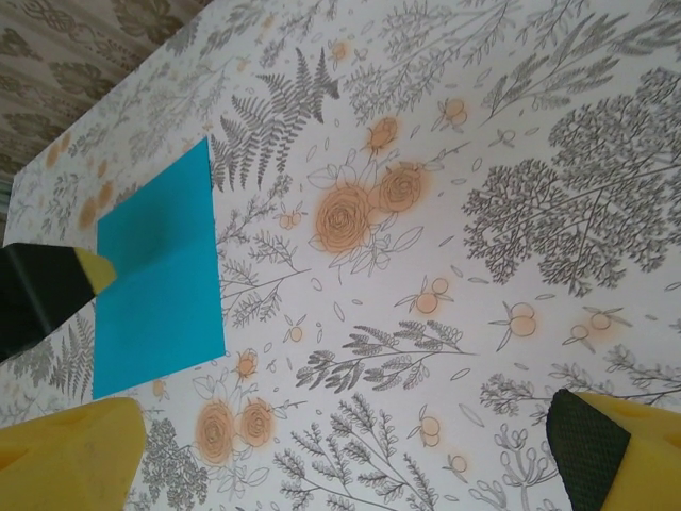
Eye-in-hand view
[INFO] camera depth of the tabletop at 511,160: 20.4 centimetres
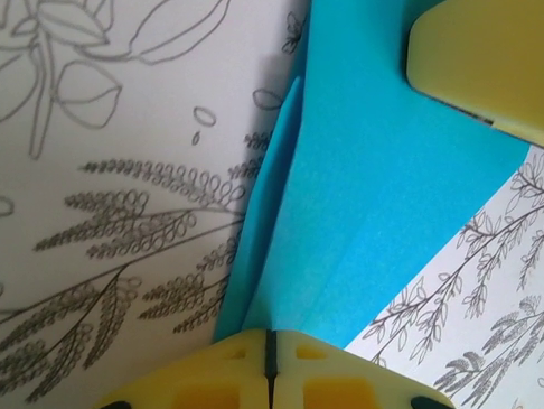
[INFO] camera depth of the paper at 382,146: 9.8 centimetres
